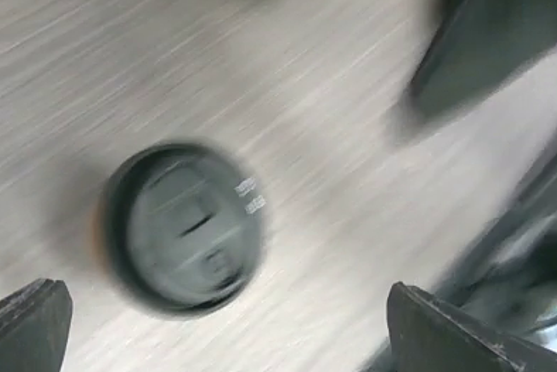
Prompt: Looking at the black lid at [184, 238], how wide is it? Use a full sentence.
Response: Edge to edge, the black lid at [184, 238] spans 0.076 metres.

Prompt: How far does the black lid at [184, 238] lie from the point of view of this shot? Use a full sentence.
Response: The distance from the camera to the black lid at [184, 238] comes out to 0.261 metres.

